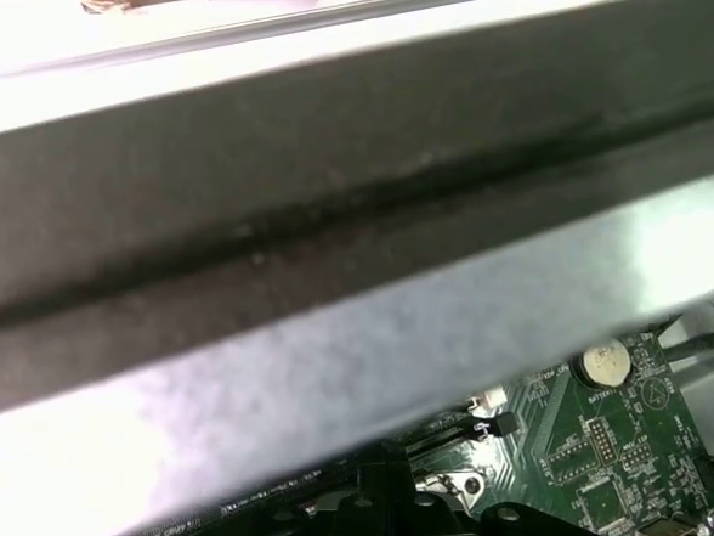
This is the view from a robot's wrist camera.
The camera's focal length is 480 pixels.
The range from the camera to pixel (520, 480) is 17 cm.
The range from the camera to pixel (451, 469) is 17 cm.
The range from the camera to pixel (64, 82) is 20 cm.
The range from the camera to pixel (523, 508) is 10 cm.
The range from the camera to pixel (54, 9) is 20 cm.
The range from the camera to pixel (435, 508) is 10 cm.
